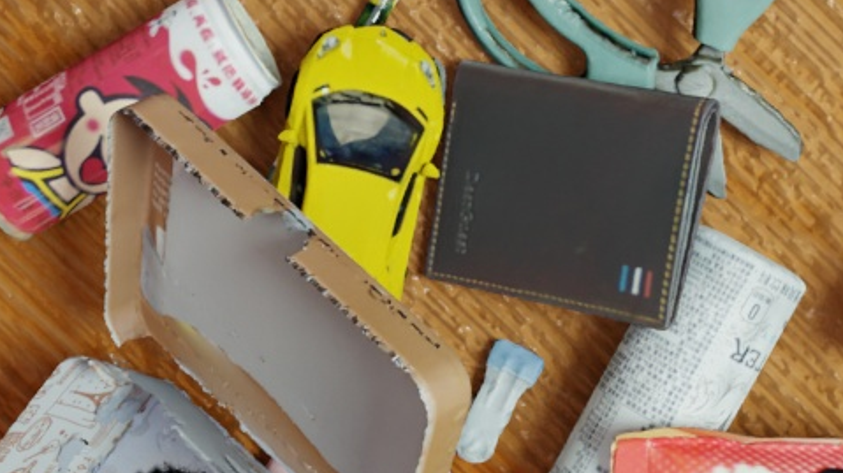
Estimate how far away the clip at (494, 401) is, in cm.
71.2
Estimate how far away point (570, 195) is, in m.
0.67
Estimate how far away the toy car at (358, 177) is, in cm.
68.5
